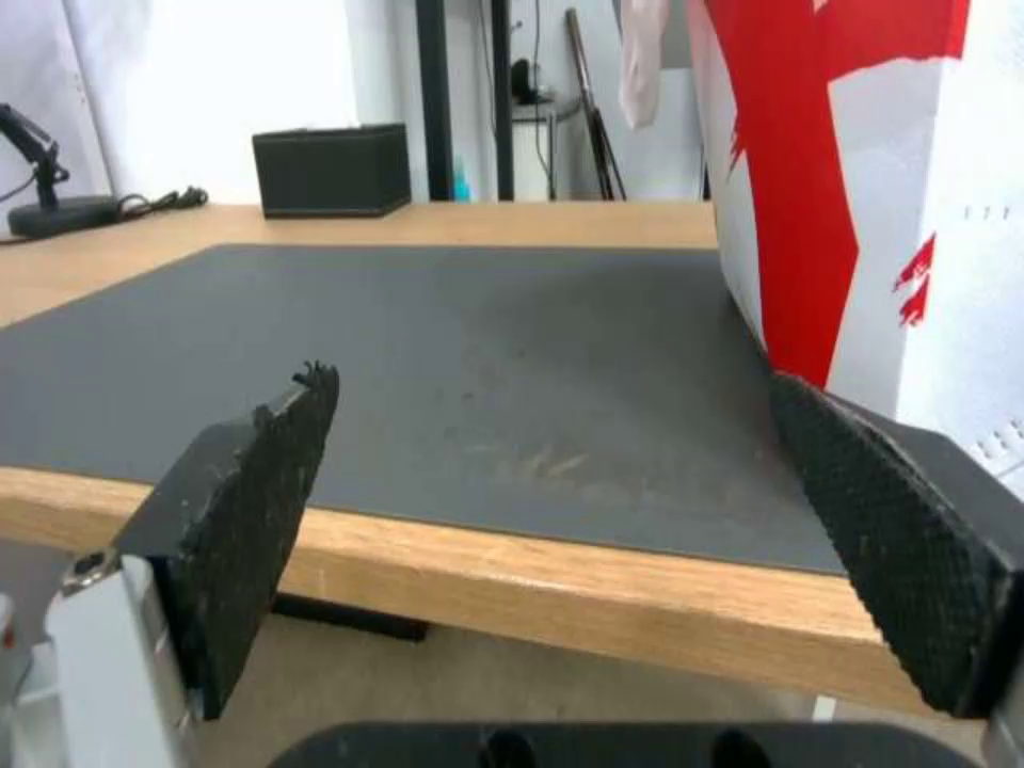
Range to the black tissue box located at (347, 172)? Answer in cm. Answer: 76.2
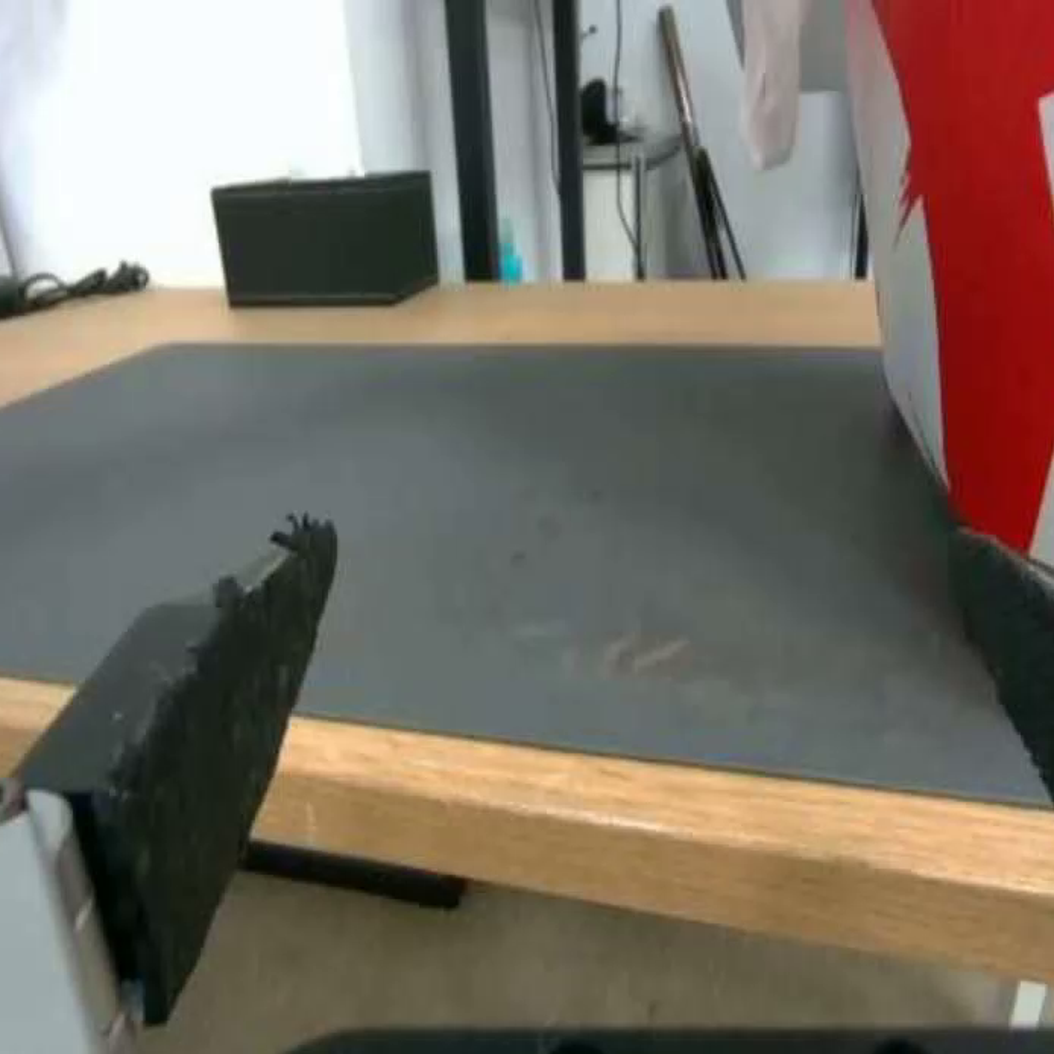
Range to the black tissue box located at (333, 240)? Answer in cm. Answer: 76.3
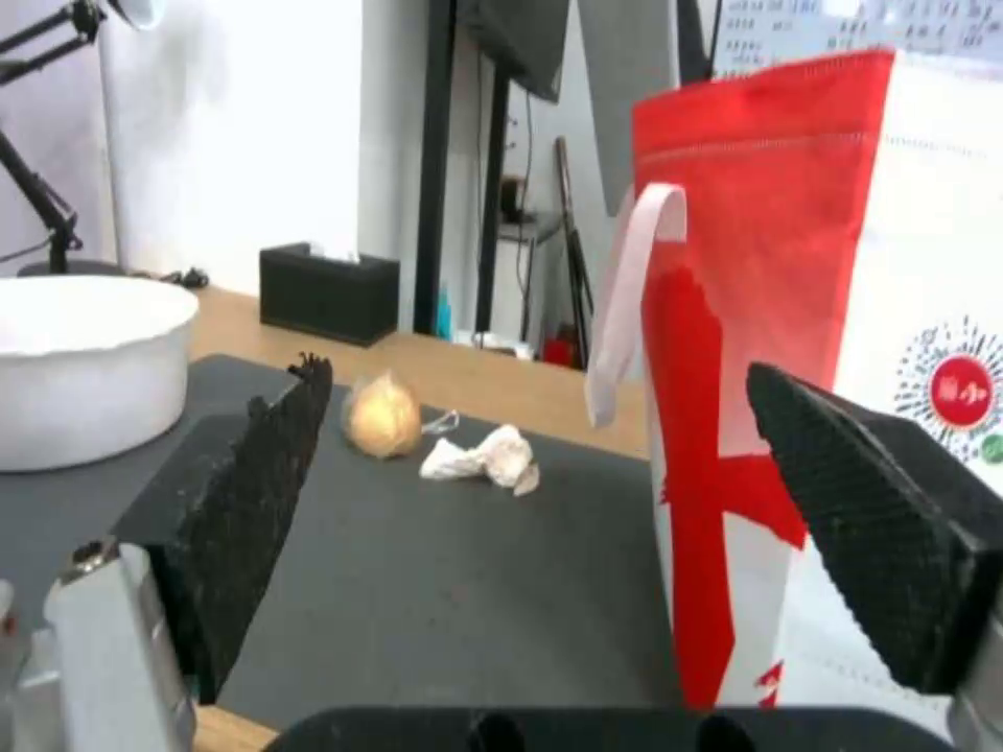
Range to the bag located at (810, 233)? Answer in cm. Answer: 22.7
